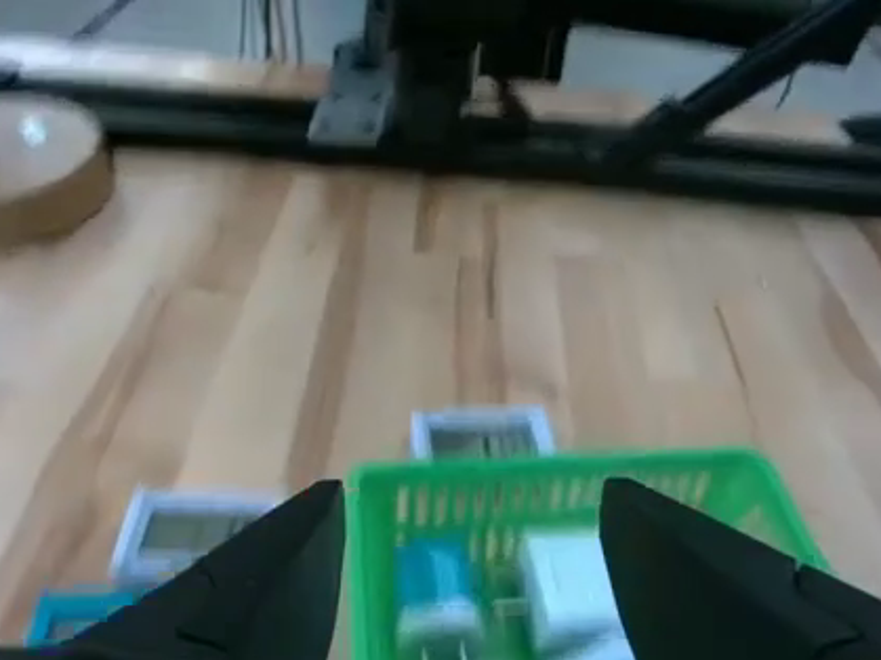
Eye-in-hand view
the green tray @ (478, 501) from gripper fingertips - 13.3 centimeters.
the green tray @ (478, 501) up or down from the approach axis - Down.
